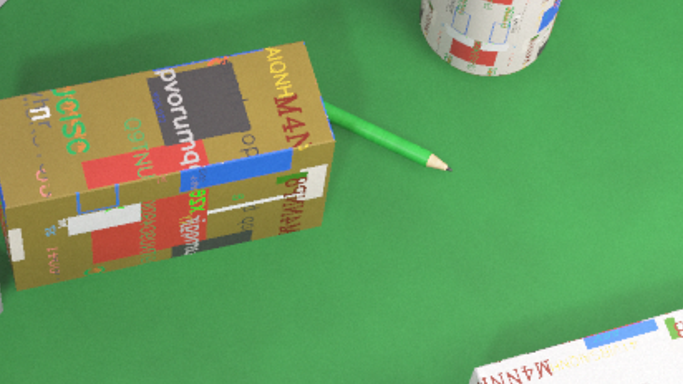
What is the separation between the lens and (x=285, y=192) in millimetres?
1019

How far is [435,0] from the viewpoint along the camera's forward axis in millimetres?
1085

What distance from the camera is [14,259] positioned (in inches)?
39.39

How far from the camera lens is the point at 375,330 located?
104.1 centimetres

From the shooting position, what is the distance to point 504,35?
3.530ft

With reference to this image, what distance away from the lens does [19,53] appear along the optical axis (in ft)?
3.607

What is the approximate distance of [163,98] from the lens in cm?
98.6

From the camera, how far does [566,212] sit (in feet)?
3.552
